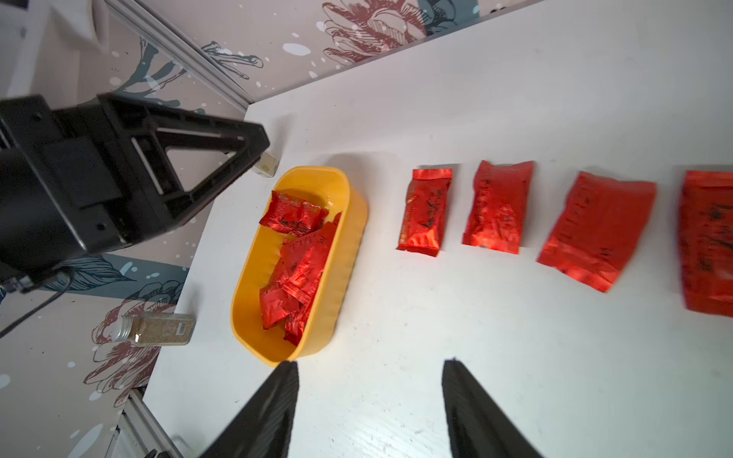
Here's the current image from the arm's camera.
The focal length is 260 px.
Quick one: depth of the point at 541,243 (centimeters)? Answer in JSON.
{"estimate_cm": 25.3}
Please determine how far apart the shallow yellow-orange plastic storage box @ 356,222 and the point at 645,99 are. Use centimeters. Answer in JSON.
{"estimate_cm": 31.4}
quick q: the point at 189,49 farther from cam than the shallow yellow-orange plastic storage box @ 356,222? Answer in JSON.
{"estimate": true}
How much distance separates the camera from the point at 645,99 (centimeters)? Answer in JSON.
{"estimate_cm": 24.3}
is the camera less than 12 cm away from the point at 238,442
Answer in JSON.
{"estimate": true}
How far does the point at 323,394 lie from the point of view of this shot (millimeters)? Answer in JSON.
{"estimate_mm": 328}
